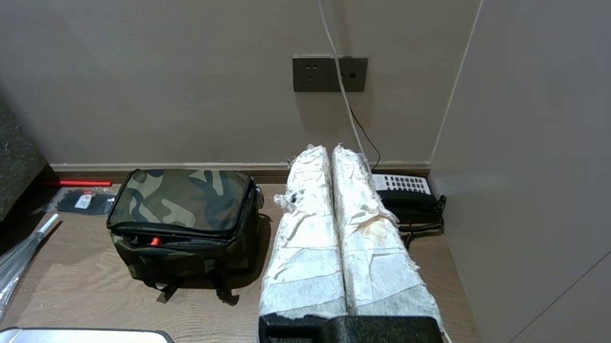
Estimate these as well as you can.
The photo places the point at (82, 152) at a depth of 0.972 m.
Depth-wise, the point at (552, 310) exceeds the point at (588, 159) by 0.066 m.
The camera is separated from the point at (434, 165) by 0.965 m.
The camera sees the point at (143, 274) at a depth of 0.778 m.
